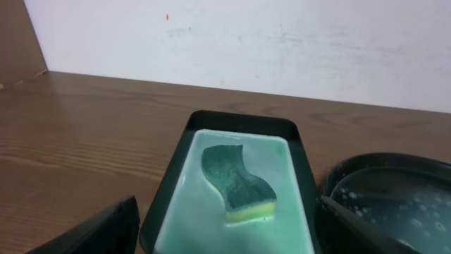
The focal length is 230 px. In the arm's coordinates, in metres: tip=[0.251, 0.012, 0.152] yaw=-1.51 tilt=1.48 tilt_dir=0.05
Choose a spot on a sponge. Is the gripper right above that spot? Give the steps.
Sponge: pixel (248, 194)
Going straight down, the gripper lands: below the image
Offset right in the image ≈ 0.038 m
Offset up in the image ≈ 0.124 m
Image right, in the arm's axes = (cos(yaw), sin(yaw)) = (cos(-1.51), sin(-1.51)) = (0.061, -0.998)
Image up, in the arm's axes = (-sin(yaw), cos(yaw)) = (0.998, 0.061)
Move = offset right · image right + offset up · image up = 0.038 · (0.061, -0.998) + 0.124 · (0.998, 0.061) = (0.126, -0.030) m
Target = tip + move = (0.251, 0.012) + (0.126, -0.030) = (0.377, -0.018) m
Length of the move = √(0.126² + (-0.030)²) = 0.130 m
Lined up (within 0.02 m)? 0.130 ≥ 0.02, so no
